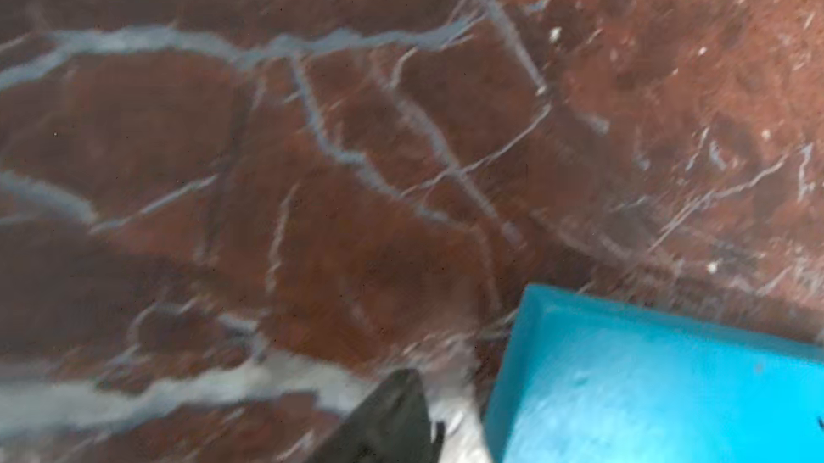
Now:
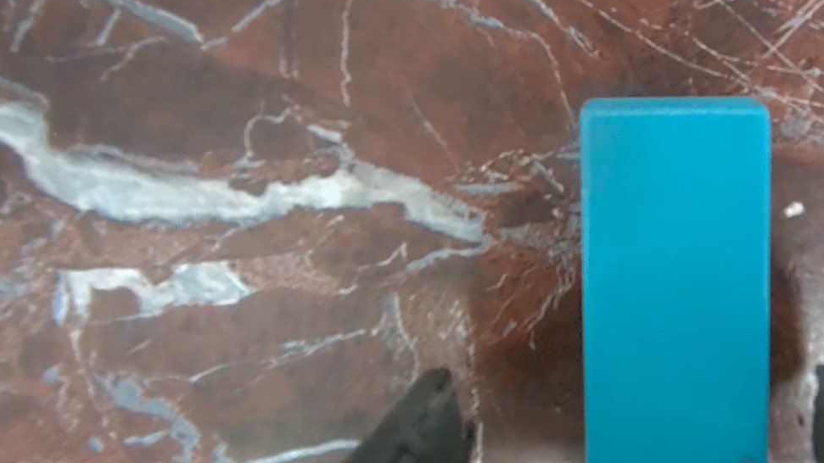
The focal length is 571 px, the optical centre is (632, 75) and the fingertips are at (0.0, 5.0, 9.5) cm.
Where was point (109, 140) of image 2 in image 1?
out of view
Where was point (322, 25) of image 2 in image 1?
[256, 210]
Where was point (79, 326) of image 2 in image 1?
out of view
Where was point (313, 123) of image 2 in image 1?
[225, 312]
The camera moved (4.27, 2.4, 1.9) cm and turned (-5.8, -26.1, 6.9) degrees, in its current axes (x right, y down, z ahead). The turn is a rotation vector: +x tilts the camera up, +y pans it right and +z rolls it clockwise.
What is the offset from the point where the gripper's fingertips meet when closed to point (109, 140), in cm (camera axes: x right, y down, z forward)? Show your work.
In image 1: out of view, so can't triangulate
Depth by eye ≈ 10.4 cm
Right of the camera = (x − centre x) × depth ÷ focal length = (109 − 632) × 10.4 ÷ 571 = -9.5 cm
Down from the camera = (y − centre y) × depth ÷ focal length = (140 − 75) × 10.4 ÷ 571 = 1.2 cm
From the fingertips = (right, down, depth) − fingertips = (-9.5, 1.2, 10.4) − (0.0, 5.0, 9.5) = (-9.5, -3.8, 0.9) cm
Would closing now pinch that exact spot? no
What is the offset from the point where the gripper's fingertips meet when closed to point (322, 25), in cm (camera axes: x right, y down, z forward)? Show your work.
In image 1: (256, 210)
Lens distortion: small
With the camera's turn undone = (256, 210) rotated by (5.8, 26.1, -6.9) degrees = (574, 156)
Shift in x = 574 − 322 = 252 px
Pixels from centre = 574 − 632 = -58 px
Depth = (focal length × move right − pixels from centre × move ahead) ÷ shift = (571 × 4.27 − (-58) × 1.9) ÷ 252 = (2438.17 − (-110.2)) ÷ 252 = 2548.37 ÷ 252 = 10.1 cm
Right of the camera = (x − centre x) × depth ÷ focal length = (322 − 632) × 10.1 ÷ 571 = -5.5 cm
Down from the camera = (y − centre y) × depth ÷ focal length = (25 − 75) × 10.1 ÷ 571 = -0.9 cm
From the fingertips = (right, down, depth) − fingertips = (-5.5, -0.9, 10.1) − (0.0, 5.0, 9.5) = (-5.5, -5.9, 0.6) cm
Would closing now pinch that exact spot? no
